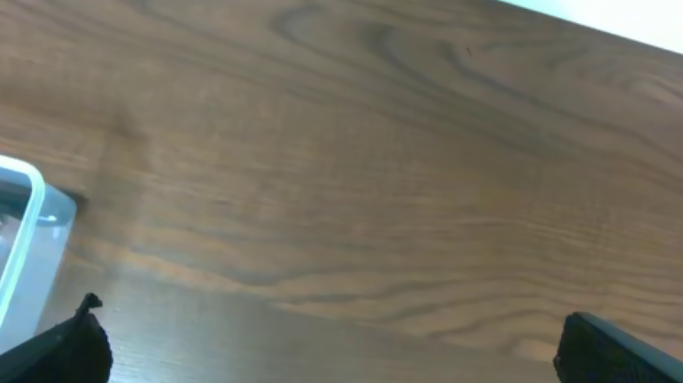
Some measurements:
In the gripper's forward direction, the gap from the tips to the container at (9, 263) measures 0.174 metres.
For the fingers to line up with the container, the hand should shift 0.204 metres left.
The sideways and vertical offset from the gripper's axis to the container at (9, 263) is 0.204 metres left and 0.100 metres down.
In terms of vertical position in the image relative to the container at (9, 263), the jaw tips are further down.
